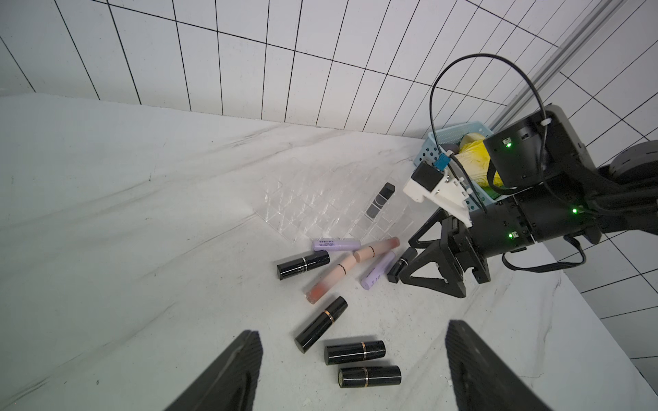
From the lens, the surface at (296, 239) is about 0.365m away.
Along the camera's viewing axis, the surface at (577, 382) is 0.402m out.
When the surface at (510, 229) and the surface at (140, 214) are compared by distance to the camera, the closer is the surface at (510, 229).
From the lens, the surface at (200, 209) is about 0.338m away.
